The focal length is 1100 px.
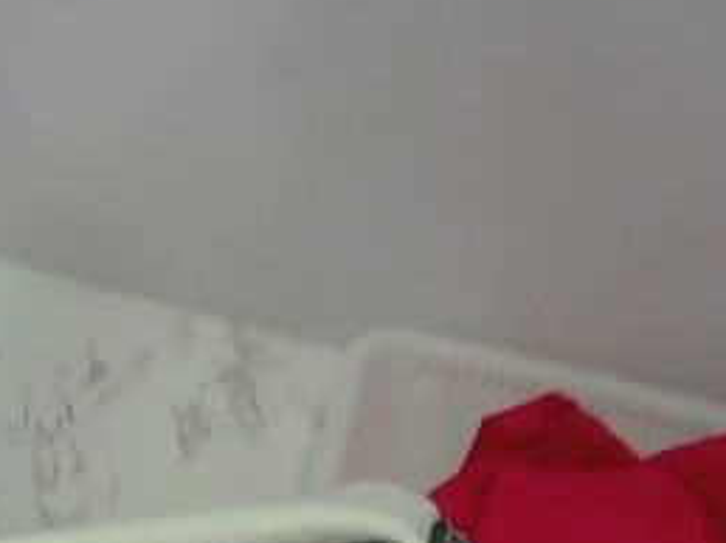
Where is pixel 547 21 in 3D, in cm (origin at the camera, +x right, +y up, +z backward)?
(10.6, 14.2, -64.6)

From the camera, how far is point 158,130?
0.748 metres

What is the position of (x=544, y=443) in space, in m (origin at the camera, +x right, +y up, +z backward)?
(0.119, -0.112, -0.708)

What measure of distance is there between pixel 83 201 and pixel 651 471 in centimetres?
43.6

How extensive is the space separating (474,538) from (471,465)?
0.201ft

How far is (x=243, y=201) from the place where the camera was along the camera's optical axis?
770 millimetres

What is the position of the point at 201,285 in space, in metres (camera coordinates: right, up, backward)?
(-0.118, -0.012, -0.827)

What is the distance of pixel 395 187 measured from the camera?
73.8 cm

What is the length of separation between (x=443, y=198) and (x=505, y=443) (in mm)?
167

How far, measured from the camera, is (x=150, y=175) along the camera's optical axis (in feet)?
2.530

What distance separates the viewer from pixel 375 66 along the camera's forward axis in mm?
686

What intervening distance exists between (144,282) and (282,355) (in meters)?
0.116

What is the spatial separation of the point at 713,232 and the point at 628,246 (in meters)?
0.055

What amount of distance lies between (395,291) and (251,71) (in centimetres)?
18.7

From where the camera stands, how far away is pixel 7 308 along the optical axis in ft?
2.673

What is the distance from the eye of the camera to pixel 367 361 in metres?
0.694

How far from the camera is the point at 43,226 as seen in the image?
821 mm

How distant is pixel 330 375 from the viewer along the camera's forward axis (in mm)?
821
